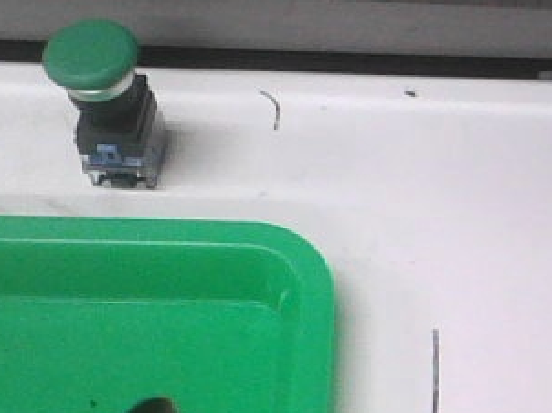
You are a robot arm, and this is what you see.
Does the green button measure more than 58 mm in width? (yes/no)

no

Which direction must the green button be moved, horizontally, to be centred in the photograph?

right

